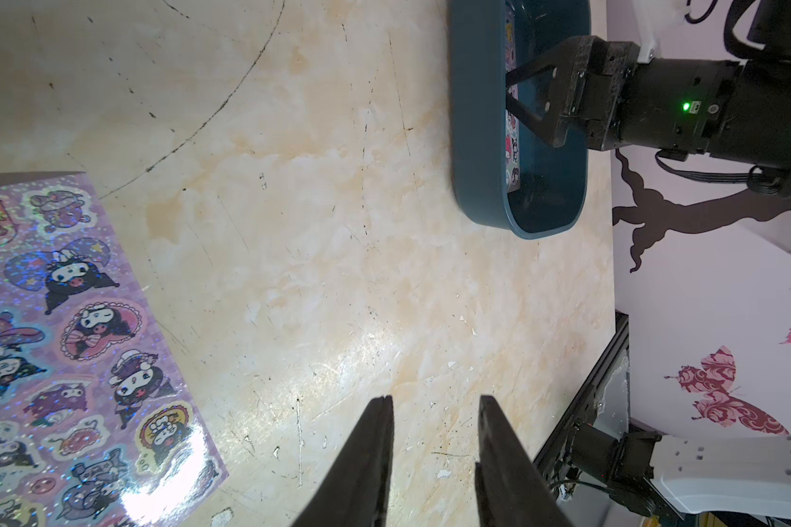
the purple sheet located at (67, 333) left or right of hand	left
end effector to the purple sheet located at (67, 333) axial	4 centimetres
